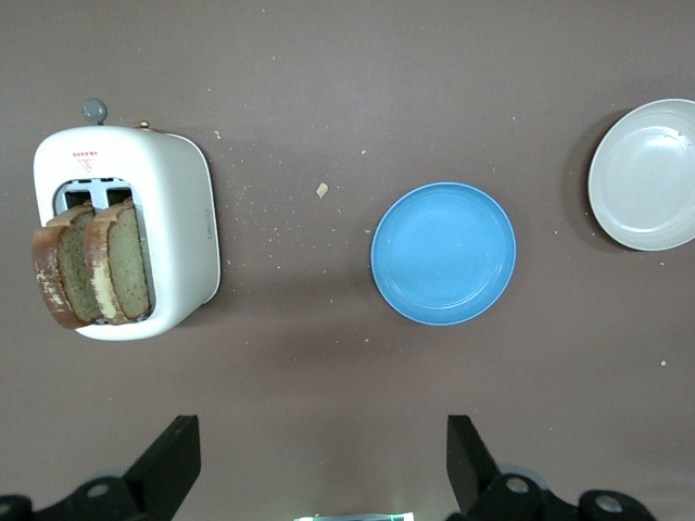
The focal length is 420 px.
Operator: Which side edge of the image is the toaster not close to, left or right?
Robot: right
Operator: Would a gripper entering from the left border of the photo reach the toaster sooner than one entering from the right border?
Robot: yes
